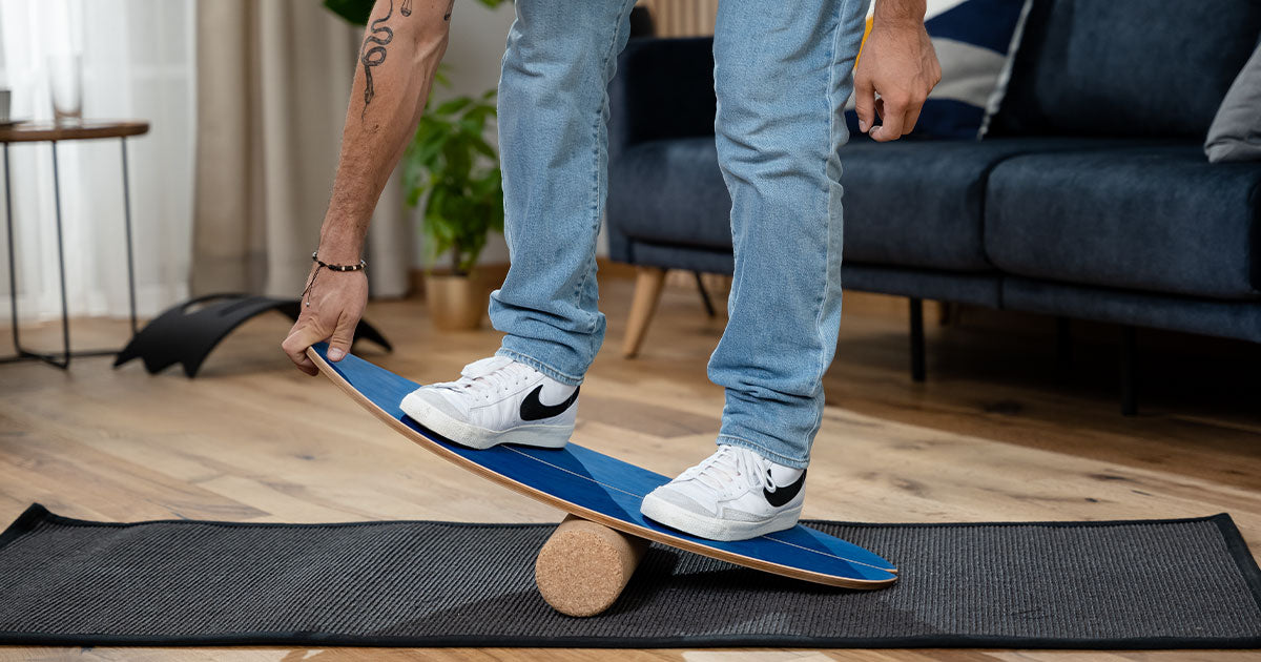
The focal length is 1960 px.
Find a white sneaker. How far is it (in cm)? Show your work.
Pixel: (497, 406)
Edges: (399, 404), (576, 409)
Size in the image = sqrt((576 - 399)^2 + (409 - 404)^2) = 177 px
Actual size: about 24.0 cm
Distance = focal length * actual size / size in the image = 1960 * 24.0 / 177 = 265.8 cm
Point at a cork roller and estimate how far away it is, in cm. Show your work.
Pixel: (585, 566)
Edges: (538, 592), (642, 538)
Size in the image = sqrt((642 - 538)^2 + (592 - 538)^2) = 117 px
Actual size: about 15.1 cm
Distance = focal length * actual size / size in the image = 1960 * 15.1 / 117 = 253.0 cm
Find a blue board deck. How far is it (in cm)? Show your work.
Pixel: (606, 490)
Edges: (309, 353), (884, 585)
Size in the image = sqrt((884 - 309)^2 + (585 - 353)^2) = 620 px
Actual size: about 83.2 cm
Distance = focal length * actual size / size in the image = 1960 * 83.2 / 620 = 263.0 cm
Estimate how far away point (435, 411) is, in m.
2.589
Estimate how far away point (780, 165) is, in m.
2.549
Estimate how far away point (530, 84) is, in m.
2.663
